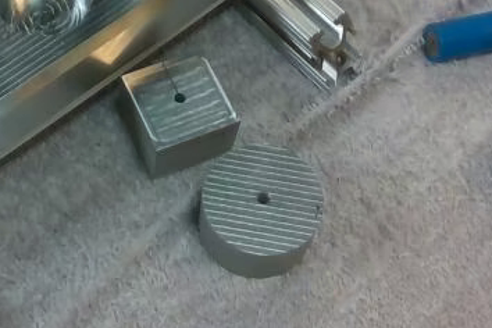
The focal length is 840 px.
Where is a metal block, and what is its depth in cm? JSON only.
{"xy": [177, 114], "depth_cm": 35.8}
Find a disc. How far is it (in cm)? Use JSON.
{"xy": [260, 209], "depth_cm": 34.0}
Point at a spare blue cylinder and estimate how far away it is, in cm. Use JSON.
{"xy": [485, 31], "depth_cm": 39.4}
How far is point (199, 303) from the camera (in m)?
0.352
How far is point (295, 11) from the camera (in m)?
0.388
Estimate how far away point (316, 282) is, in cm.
35.5
